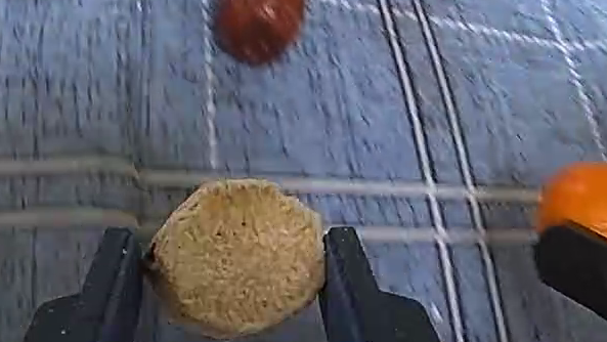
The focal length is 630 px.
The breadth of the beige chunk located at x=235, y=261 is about 3 cm.
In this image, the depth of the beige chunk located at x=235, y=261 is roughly 11 cm.
